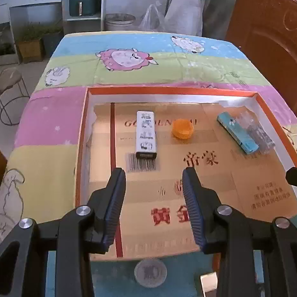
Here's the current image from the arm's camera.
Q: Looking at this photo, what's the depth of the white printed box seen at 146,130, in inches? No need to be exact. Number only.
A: 10
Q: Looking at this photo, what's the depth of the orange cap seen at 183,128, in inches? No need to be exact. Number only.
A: 11
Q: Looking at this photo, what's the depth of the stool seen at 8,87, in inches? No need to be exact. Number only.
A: 34
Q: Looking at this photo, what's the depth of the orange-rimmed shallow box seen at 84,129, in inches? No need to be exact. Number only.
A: 9
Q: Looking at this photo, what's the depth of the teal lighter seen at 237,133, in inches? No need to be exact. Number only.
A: 11
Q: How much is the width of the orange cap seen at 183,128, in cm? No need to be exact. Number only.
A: 3
